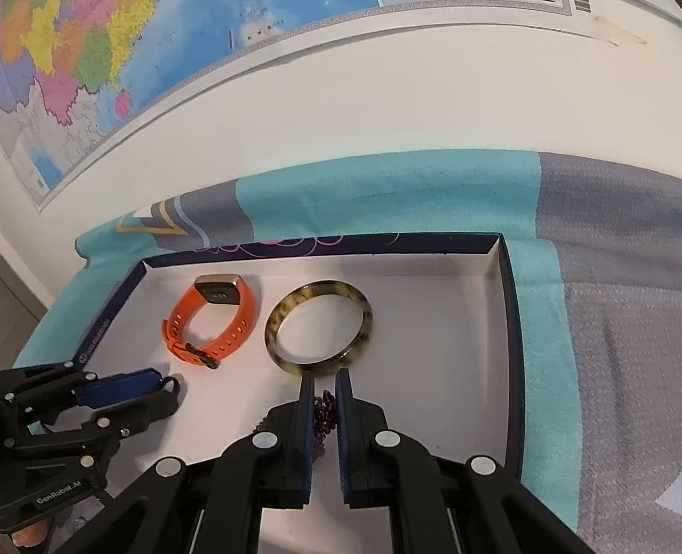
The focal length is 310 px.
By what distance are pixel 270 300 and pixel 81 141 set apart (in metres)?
0.385

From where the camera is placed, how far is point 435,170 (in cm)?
20.8

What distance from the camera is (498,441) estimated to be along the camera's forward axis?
104 mm

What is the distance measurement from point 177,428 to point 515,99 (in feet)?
1.008

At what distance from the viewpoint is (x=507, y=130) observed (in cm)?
18.4

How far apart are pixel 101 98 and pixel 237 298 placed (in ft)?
1.013

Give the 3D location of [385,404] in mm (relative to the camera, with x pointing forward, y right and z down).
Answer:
(132, 21, 58)

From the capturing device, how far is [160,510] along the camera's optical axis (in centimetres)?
4.0

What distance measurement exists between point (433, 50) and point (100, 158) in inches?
16.16

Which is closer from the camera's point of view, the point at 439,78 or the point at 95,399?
the point at 95,399

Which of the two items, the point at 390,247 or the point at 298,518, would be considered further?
the point at 390,247

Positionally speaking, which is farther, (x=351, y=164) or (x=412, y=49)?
(x=351, y=164)

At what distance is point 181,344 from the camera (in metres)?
0.169

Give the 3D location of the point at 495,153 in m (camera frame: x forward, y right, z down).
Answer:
(0.191, 0.112, -0.091)

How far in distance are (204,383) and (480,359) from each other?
0.156m

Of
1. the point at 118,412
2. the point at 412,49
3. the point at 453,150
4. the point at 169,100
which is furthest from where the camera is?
the point at 169,100

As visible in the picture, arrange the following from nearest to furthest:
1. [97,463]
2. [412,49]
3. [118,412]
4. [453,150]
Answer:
1. [97,463]
2. [118,412]
3. [412,49]
4. [453,150]

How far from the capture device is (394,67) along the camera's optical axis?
17.9 centimetres

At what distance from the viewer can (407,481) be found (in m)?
0.054

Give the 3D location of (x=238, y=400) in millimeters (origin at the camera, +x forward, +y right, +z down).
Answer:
(153, -56, 67)

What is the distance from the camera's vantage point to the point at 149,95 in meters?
0.228

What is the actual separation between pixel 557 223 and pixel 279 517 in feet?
0.841

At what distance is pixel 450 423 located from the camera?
0.118m
